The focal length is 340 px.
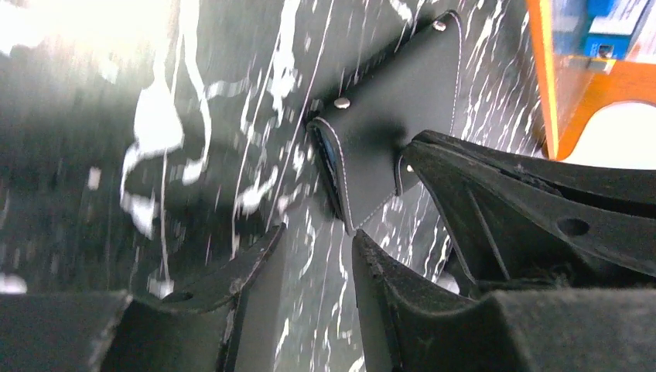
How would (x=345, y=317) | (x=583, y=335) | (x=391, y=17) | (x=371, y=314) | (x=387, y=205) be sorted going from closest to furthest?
(x=583, y=335), (x=371, y=314), (x=391, y=17), (x=387, y=205), (x=345, y=317)

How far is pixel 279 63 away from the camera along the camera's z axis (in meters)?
0.120

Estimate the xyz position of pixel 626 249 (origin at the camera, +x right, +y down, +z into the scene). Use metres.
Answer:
(0.098, 0.019, 0.106)

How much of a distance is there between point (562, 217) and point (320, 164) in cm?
9.8

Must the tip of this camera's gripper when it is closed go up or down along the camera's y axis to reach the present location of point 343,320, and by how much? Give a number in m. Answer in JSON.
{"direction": "down", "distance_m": 0.077}

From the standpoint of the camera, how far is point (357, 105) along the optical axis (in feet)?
0.463

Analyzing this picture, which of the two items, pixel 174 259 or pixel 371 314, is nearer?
pixel 371 314

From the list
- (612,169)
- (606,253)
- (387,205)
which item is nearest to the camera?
(606,253)

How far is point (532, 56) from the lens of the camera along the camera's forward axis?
0.323 metres

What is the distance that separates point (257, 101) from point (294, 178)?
4.1 cm

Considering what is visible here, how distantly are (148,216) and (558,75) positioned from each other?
409mm

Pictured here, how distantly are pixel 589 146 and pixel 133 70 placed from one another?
2.413 ft

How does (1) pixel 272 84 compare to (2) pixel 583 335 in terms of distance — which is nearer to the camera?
(2) pixel 583 335

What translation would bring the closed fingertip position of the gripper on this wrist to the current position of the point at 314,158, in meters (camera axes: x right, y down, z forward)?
(-0.001, -0.032, 0.003)

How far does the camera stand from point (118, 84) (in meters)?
0.087

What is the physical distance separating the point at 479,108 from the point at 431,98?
0.116 m

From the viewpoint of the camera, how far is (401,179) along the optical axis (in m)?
0.189

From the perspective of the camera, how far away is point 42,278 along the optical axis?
0.091 metres

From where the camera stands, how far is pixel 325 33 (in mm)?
129

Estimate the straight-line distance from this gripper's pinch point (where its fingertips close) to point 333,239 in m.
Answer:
0.044

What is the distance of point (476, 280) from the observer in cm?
16.7

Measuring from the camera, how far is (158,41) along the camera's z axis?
3.52 inches

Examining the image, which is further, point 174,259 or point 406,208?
point 406,208

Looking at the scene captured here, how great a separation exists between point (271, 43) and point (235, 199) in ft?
0.191

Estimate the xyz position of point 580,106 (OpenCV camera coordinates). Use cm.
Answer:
(39.2, -12.5, 50.1)

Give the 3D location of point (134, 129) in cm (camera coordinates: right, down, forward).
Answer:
(-5.3, -1.7, 9.4)

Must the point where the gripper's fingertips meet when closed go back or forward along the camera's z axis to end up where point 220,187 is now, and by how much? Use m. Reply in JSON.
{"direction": "back", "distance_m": 0.027}
